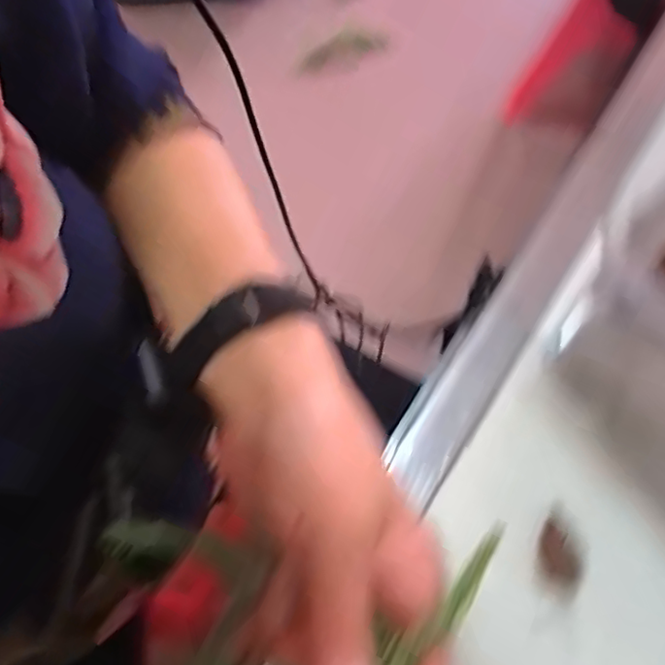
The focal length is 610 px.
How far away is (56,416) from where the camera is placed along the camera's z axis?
280mm

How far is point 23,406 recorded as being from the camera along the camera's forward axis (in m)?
0.273

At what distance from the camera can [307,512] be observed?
0.647ft

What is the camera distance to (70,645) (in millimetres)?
341

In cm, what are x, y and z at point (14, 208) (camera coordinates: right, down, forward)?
(-11.7, -4.6, 22.6)

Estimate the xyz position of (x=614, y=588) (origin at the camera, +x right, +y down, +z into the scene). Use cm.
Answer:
(14.7, 13.4, 31.1)

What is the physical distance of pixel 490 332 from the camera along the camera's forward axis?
352mm

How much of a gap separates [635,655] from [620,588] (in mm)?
31

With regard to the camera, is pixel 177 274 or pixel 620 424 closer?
pixel 177 274

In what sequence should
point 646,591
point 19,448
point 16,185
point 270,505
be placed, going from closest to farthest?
1. point 270,505
2. point 16,185
3. point 19,448
4. point 646,591

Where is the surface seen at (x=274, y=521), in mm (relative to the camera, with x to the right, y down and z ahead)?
(-19, 63, 203)

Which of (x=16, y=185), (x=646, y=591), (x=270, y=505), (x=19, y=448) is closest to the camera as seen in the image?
(x=270, y=505)

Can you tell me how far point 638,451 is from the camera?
0.322 meters

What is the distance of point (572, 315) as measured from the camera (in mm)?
325

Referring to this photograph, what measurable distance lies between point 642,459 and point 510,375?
0.268 feet

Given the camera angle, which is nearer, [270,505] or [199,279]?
[270,505]

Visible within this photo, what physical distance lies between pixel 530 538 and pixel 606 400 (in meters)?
0.085

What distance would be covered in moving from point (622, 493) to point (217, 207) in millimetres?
259

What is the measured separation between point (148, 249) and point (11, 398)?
0.293 ft

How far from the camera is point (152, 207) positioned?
0.290 meters

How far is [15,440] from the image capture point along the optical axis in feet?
0.892

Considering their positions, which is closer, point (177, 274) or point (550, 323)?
point (177, 274)

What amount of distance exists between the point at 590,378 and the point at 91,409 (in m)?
0.257
